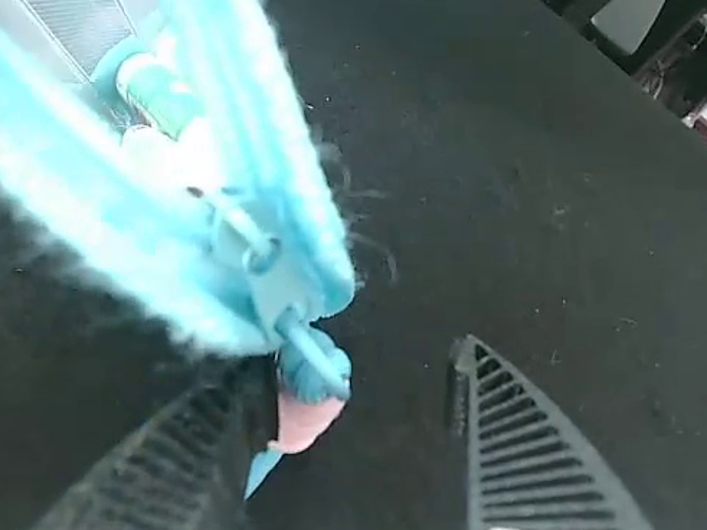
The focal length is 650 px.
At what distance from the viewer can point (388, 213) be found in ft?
0.974

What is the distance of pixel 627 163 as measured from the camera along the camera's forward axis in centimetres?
36.8

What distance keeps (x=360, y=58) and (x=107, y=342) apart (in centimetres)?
19.1

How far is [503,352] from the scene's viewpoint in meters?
0.287

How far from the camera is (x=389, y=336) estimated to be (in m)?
0.271

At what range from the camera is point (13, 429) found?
0.208 metres

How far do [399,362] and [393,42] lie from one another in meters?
0.175

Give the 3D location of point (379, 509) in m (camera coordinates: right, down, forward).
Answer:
(0.009, 0.089, 0.240)

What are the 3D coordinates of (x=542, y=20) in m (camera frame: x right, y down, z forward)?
(0.112, -0.146, 0.397)

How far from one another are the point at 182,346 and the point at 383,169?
128 millimetres

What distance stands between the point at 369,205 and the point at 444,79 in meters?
0.096

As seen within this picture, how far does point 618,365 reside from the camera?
30.6 cm

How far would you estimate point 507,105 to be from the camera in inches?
13.97

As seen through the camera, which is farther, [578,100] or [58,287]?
[578,100]

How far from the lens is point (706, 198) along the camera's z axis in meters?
0.379

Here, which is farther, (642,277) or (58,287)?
(642,277)

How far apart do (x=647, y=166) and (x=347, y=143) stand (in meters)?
0.179

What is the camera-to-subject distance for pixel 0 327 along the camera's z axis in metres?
0.219

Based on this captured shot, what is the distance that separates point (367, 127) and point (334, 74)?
0.108ft

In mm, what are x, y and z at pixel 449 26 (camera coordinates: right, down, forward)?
(53, -133, 366)

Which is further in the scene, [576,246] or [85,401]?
[576,246]

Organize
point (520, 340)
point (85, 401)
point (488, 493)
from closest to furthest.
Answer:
1. point (488, 493)
2. point (85, 401)
3. point (520, 340)

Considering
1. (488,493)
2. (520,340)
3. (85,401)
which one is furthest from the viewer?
(520,340)
